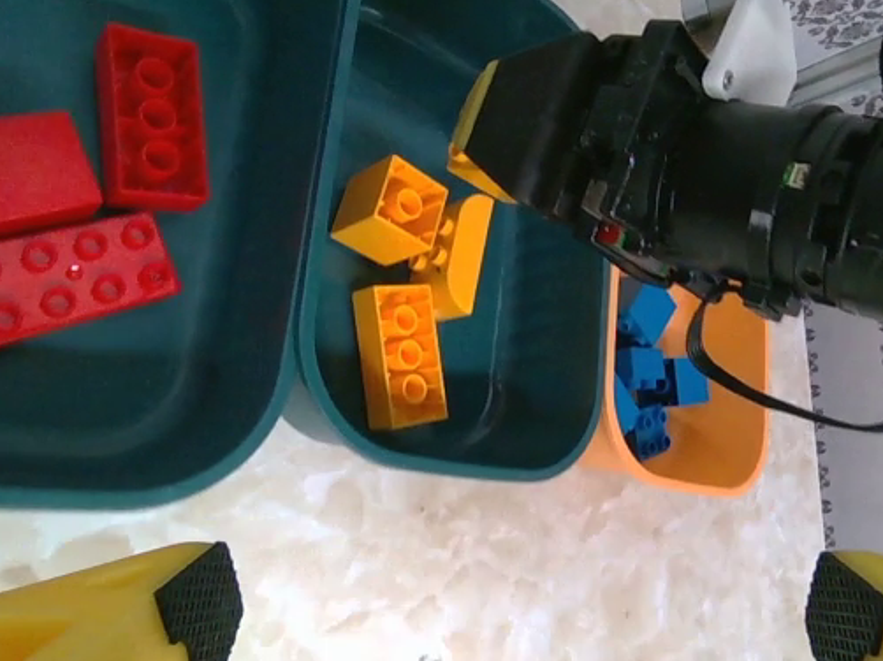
> Checking: how far is the red lego brick at (43, 283) from my camera right now? Use a full sentence.
The camera's distance to the red lego brick at (43, 283) comes out to 22.9cm.
> What's the z-distance of the orange lego at (394, 315) from the camera? Use a full sentence.
The orange lego at (394, 315) has a depth from the camera of 31.3cm.
> What's the left-right separation from the fingertips to the orange lego at (394, 315)? Use a full sentence.
To be in line with the orange lego at (394, 315), the fingertips should slide 5.8cm left.
> What is the lateral distance, with direction, from the gripper tips to the red lego brick at (43, 283)? Use a full sentence.
Measured sideways from the fingers, the position of the red lego brick at (43, 283) is 16.1cm left.
> How much approach distance remains between the fingertips and the blue brick at (648, 306)? Use a full sentence.
The approach depth from the fingertips to the blue brick at (648, 306) is about 32.3cm.
